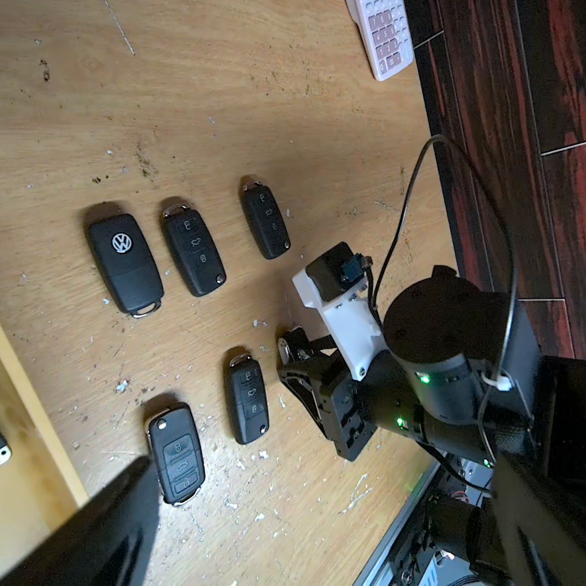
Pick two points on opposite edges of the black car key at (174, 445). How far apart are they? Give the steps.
Physical span ~ 6.8 cm
Endpoints: (165, 409), (189, 498)
Span in pixels = sqrt((189 - 165)**2 + (498 - 409)**2) = 92 px
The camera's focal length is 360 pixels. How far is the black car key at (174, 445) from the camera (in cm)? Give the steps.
Depth = focal length * physical span / span in pixels = 360 * 6.8 / 92 = 26.6 cm
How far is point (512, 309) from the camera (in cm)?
18.0
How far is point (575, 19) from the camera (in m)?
0.498
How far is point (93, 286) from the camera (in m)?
0.253
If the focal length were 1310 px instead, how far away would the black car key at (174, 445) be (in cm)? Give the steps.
Depth = focal length * physical span / span in pixels = 1310 * 6.8 / 92 = 96.8 cm
